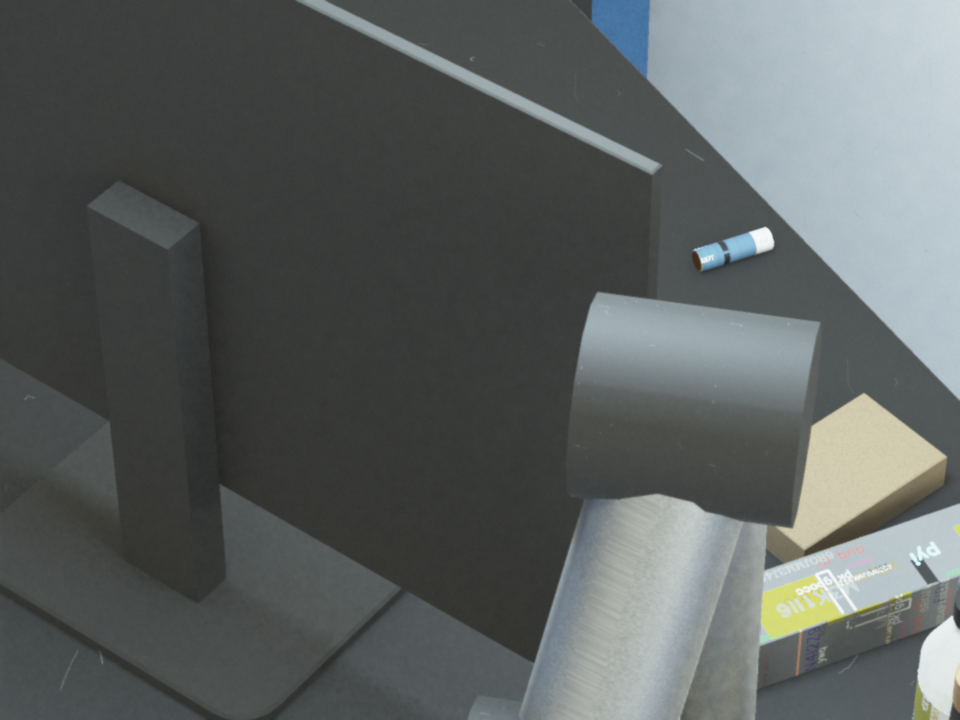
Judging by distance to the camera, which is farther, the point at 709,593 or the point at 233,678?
the point at 233,678

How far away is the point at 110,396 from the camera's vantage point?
6.402ft

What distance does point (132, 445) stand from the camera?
196.7cm

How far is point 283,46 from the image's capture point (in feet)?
5.64

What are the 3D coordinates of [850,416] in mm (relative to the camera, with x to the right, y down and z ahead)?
(216, 33, 2105)

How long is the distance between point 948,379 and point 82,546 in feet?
3.36

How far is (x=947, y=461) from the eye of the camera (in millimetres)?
2114

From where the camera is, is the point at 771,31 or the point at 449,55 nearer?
the point at 449,55

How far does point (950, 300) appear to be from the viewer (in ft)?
9.27

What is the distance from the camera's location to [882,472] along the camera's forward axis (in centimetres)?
207.3

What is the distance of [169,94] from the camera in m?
1.80

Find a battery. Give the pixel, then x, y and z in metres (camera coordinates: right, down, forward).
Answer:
(732, 249), at (0.156, -0.068, 2.227)

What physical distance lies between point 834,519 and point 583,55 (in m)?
0.46

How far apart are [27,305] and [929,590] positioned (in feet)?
1.72

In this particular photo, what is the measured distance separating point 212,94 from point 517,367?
20.4 centimetres

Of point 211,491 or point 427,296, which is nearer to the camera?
point 427,296

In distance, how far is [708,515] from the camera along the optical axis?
149.9 cm

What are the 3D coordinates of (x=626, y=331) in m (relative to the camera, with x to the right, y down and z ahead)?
(0.060, -0.012, 1.487)
